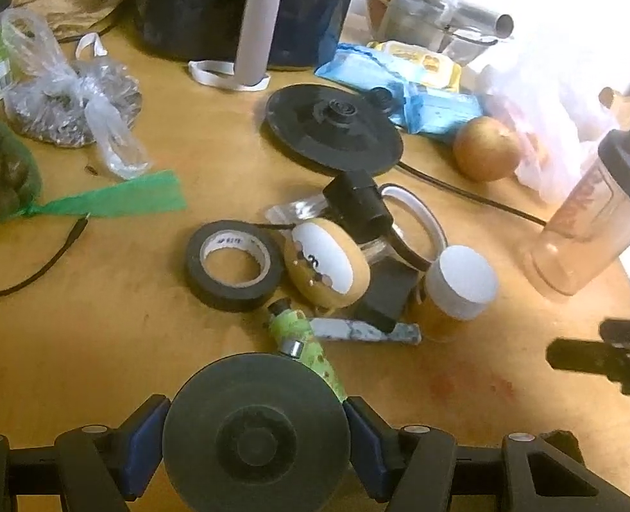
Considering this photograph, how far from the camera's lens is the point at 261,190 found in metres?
0.421

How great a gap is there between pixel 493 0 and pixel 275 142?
0.646 meters

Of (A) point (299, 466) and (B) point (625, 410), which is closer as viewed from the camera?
(A) point (299, 466)

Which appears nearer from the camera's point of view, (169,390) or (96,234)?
(169,390)

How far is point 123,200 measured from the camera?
0.363m

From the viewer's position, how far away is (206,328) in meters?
0.322

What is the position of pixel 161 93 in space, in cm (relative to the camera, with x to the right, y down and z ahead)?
(-16.0, -17.8, 47.4)

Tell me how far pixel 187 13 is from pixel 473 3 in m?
0.341

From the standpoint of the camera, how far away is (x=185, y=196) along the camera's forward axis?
0.390 m

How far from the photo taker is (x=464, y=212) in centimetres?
49.3

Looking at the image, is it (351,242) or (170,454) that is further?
(351,242)

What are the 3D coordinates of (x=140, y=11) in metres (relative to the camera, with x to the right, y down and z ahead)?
(-0.197, -0.297, 0.487)

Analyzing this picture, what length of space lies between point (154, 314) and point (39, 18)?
316 millimetres

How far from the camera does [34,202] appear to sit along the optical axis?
33.3 centimetres

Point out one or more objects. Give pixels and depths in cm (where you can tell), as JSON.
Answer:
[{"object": "green patterned tube", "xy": [306, 348]}, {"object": "marbled bar", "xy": [367, 332], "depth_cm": 34.7}, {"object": "black tape roll", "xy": [235, 265], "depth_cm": 36.2}, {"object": "white-lidded jar", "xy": [460, 287], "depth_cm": 33.3}, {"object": "dark round disc", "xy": [257, 466], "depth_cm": 12.2}]

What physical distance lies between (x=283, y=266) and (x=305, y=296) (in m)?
0.028

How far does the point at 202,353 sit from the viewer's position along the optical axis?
0.309 metres

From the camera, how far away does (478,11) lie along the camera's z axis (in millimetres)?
504
